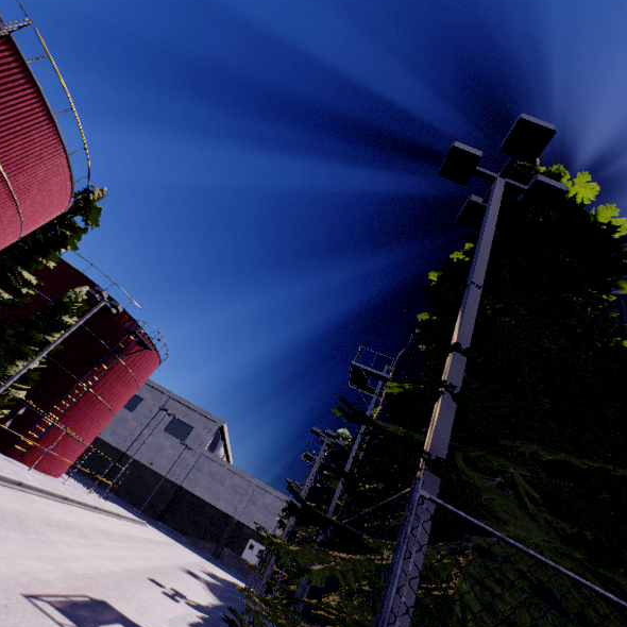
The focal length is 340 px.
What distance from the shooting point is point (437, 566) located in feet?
12.7

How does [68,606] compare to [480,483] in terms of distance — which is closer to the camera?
[480,483]

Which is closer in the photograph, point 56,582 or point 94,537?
point 56,582

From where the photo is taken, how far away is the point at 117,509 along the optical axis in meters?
37.9

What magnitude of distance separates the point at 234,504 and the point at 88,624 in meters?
49.8

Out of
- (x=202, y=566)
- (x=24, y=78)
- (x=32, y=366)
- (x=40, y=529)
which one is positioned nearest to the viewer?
(x=40, y=529)

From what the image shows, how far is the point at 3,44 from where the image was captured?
13.2 metres

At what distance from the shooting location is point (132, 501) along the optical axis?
4979 cm

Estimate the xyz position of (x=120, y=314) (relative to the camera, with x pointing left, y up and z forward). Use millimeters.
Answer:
(16209, -17, 29160)

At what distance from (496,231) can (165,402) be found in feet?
198

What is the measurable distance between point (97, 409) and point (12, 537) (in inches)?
867

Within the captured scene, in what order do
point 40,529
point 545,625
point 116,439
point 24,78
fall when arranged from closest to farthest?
point 545,625, point 40,529, point 24,78, point 116,439

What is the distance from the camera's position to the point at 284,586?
17240 millimetres

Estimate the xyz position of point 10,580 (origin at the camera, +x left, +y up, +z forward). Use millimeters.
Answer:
(6024, -5316, 7029)

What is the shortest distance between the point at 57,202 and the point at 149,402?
151 feet

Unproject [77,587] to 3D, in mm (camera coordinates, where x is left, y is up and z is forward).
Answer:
(5882, -6824, 8769)

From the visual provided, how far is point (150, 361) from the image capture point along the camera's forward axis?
33.3 m

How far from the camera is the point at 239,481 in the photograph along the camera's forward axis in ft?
174

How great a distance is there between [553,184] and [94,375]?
31.7m

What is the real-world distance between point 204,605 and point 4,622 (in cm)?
1283

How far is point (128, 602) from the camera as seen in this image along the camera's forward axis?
9.92m

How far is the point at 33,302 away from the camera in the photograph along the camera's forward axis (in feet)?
83.5

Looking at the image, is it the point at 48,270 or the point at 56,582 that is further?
the point at 48,270
